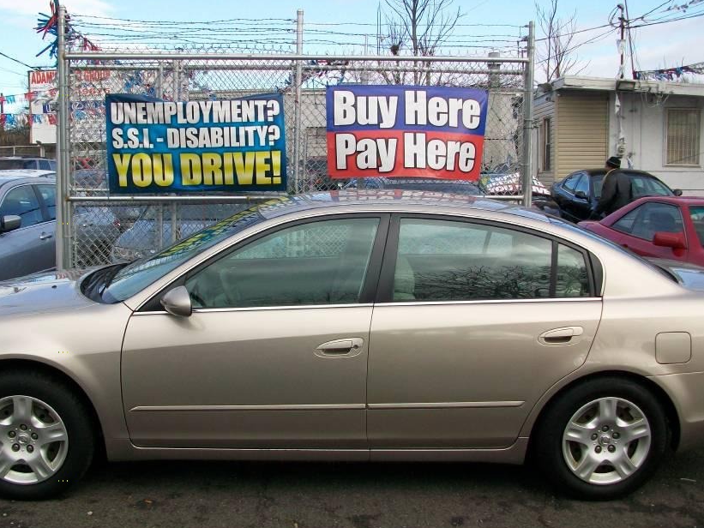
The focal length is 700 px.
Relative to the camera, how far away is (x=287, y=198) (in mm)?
4244

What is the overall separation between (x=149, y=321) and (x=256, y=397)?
0.64 meters

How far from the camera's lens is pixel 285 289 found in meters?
3.53

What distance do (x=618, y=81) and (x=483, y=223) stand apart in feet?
50.1

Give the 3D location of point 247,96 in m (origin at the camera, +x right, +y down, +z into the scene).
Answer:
(-0.98, -1.57, 6.52)

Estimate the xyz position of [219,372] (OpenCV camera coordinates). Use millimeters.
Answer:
(-636, 518, 3339)

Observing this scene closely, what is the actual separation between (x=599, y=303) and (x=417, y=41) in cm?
1089

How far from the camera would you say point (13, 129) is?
4732 centimetres

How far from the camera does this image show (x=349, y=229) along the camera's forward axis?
11.9ft

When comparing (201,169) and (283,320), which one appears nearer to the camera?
(283,320)

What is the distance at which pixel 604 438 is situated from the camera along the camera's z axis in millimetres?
3557

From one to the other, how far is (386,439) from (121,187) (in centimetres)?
420

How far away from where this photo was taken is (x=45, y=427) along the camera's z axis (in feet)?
11.1

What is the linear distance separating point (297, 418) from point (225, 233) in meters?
1.04

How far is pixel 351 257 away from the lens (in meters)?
3.61

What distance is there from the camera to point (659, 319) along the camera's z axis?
3.52 metres

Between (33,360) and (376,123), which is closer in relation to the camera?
(33,360)

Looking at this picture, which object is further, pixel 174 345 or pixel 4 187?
pixel 4 187

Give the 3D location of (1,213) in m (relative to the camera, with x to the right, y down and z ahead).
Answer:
(-3.70, -0.54, 7.26)

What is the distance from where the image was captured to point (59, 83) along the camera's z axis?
6.42 m

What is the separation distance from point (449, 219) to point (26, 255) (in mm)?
5494
